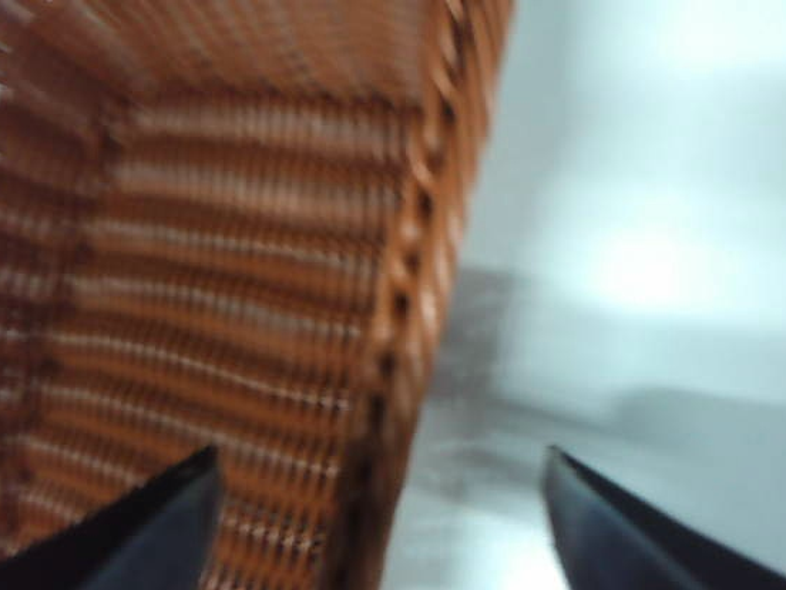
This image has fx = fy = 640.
Prompt: Find the left/right offset of the basket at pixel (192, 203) relative to the tips of the gripper. Answer in centimeters. No need to be exact. Say it as you would aloud.
Response: left by seven centimetres

Prompt: Would the jaws have to travel up or down in the wrist-cam image to be aimed directly at the basket?
Response: up

Prompt: How far does the arm still need to advance before the fingertips are even with the basket? Answer in centimeters. No need to be exact. Say it as you would aloud.
Response: eleven centimetres

